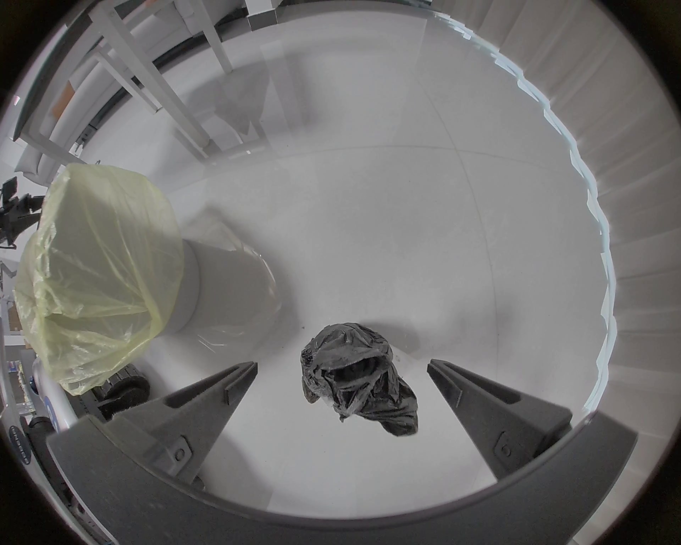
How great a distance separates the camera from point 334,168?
0.282 metres

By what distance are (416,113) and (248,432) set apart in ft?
2.293

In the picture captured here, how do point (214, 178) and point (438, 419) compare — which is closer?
point (438, 419)

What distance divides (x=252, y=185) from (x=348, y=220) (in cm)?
18.2

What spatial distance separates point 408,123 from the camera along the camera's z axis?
291 mm

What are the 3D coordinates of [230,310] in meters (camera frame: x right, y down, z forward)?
(-0.175, 0.060, 0.264)

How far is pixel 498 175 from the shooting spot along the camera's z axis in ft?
0.906

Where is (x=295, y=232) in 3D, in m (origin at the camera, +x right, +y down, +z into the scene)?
(-0.068, -0.062, 0.272)

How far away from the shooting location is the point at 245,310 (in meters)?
0.263

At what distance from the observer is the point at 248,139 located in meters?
0.296

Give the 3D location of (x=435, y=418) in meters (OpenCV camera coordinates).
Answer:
(0.160, 0.244, 0.238)

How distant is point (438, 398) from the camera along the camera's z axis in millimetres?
241

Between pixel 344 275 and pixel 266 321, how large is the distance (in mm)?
135

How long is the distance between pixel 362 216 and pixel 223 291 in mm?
250

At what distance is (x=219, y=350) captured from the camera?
25.7 centimetres

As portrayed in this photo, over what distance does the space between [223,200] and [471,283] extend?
44.5cm

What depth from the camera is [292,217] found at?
0.902 ft

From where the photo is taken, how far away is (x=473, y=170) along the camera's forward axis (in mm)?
277

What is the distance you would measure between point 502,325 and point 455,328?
0.334 ft

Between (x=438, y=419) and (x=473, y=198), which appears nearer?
(x=438, y=419)
